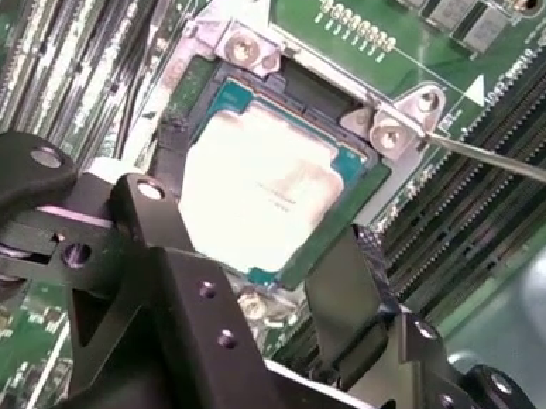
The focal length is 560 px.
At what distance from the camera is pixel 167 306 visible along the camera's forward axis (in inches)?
3.09

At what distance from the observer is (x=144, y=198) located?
10.5 cm

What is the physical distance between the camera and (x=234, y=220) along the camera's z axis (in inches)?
6.51

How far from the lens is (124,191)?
0.351 ft

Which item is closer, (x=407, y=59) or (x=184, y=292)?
(x=184, y=292)

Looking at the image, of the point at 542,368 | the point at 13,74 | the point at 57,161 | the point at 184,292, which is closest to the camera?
the point at 184,292

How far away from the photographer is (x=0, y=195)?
8.5 cm

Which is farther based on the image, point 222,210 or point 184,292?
point 222,210

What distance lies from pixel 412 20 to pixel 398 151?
0.034 meters

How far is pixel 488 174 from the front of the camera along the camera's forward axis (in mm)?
168

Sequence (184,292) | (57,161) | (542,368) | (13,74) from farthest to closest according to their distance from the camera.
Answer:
1. (542,368)
2. (13,74)
3. (57,161)
4. (184,292)

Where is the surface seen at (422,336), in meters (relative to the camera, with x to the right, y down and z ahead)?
(0.030, 0.027, 0.116)

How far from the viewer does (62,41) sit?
0.143 m

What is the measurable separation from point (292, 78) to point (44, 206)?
0.079m

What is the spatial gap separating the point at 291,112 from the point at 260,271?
0.051 m

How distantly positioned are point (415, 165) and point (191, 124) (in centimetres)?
6.6

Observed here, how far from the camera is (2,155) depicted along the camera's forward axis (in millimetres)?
94

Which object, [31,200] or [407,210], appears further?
[407,210]

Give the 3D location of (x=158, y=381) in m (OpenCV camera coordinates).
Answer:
(-0.015, 0.024, 0.072)

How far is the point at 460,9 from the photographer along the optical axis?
5.59 inches

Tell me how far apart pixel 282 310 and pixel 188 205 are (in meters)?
0.052

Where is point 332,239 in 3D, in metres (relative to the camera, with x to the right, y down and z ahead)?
(0.018, 0.011, 0.178)

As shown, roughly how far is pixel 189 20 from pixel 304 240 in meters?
0.070
